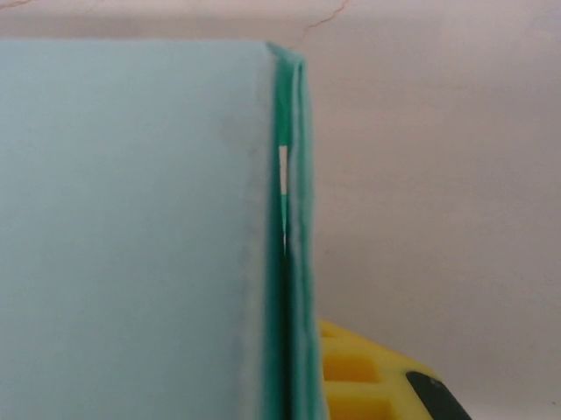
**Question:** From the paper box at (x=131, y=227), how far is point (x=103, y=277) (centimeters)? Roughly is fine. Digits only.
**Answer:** 2

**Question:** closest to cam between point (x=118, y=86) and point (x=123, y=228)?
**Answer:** point (x=123, y=228)

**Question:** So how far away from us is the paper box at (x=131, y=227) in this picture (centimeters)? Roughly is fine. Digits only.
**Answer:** 13

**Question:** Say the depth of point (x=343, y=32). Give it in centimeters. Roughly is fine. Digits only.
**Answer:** 14

